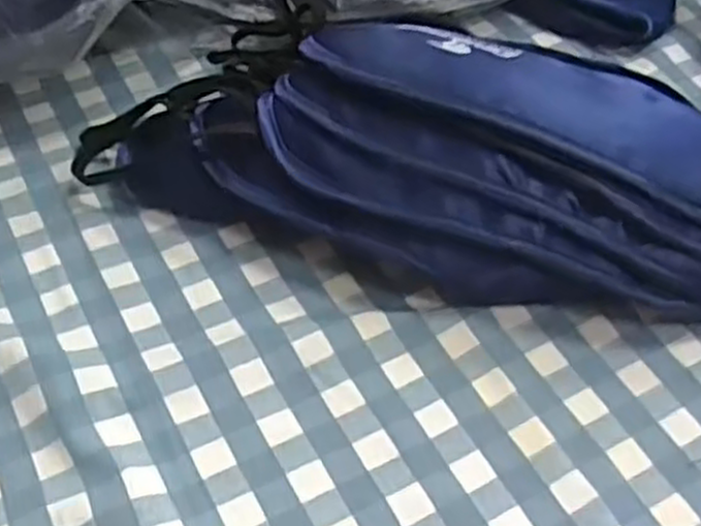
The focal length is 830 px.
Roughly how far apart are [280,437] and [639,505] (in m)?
0.099

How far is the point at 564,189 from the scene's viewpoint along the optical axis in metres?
0.243

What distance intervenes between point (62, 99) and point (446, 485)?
0.213 meters

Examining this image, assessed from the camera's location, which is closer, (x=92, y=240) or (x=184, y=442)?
(x=184, y=442)

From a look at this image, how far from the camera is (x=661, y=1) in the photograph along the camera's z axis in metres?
0.355

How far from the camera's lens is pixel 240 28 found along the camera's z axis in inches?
13.28

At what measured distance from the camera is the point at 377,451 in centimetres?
23.4

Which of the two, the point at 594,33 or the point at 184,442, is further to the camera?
the point at 594,33

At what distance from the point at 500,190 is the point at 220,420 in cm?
10.5

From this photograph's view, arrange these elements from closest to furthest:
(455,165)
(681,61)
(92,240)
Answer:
1. (455,165)
2. (92,240)
3. (681,61)

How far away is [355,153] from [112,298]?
9.0cm

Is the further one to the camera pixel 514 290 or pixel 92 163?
pixel 92 163

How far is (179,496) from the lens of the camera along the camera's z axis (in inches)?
8.84

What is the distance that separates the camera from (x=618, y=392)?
0.245 meters

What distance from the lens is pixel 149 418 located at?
0.781 ft

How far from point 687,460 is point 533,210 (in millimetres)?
82

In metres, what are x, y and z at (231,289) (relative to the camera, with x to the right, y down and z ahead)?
(-0.038, 0.009, 0.269)

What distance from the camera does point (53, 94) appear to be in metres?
0.331

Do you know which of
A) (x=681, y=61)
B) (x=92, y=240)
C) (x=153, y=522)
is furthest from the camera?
(x=681, y=61)

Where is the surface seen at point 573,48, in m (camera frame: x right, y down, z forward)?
(0.095, -0.092, 0.350)

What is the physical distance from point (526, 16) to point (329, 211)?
161 mm

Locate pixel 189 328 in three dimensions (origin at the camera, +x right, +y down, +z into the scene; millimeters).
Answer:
(-50, 20, 259)

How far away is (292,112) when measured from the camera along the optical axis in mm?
264
